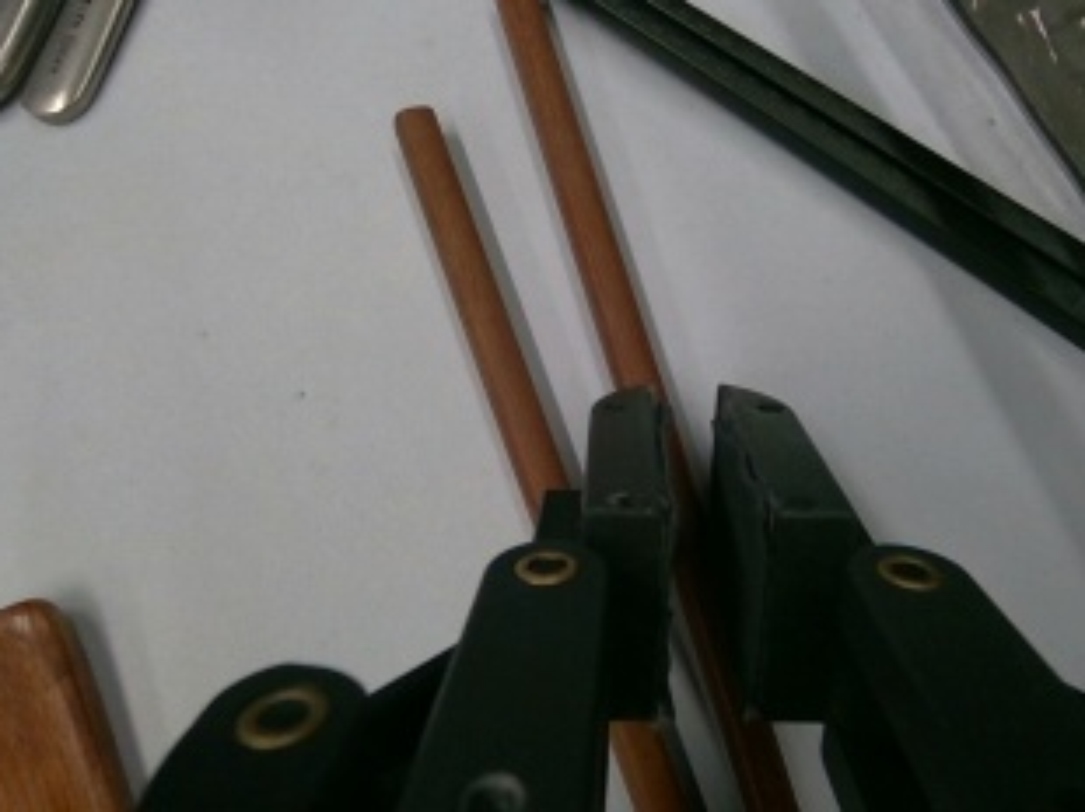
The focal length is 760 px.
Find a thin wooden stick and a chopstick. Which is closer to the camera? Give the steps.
Thin wooden stick: pixel (750, 740), depth ≈ 9.6 cm
Chopstick: pixel (1009, 246), depth ≈ 11.8 cm
Compare the depths: 9.6 < 11.8
Closer: thin wooden stick
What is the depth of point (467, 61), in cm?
14.4
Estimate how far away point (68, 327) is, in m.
0.131
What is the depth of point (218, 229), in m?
0.136
